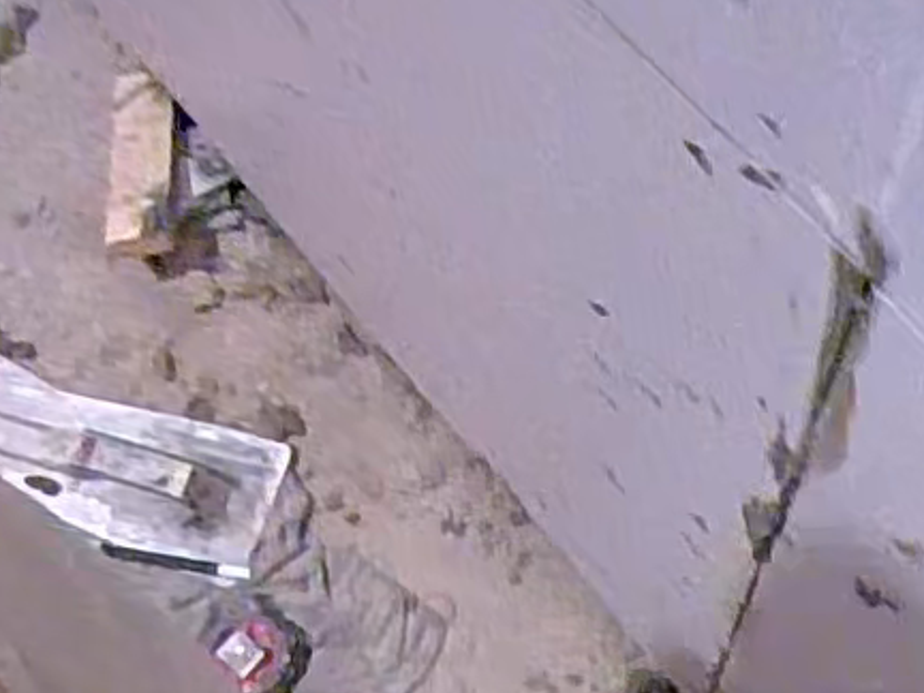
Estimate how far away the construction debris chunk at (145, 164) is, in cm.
101.1
